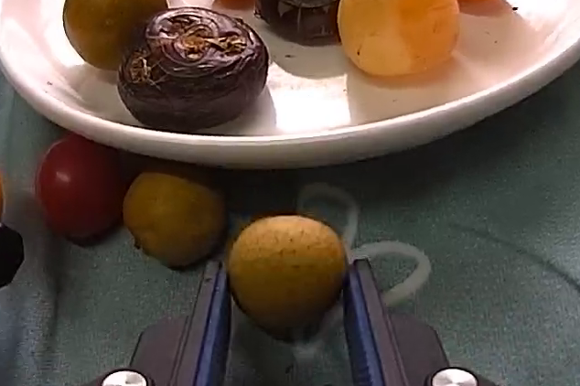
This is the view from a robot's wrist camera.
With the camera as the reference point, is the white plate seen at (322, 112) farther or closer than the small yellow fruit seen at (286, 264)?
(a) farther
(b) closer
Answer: (a) farther
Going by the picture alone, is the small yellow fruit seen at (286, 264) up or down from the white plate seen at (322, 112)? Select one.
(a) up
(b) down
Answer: (b) down
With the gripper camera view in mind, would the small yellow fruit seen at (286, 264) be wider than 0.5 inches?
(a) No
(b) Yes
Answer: (b) Yes
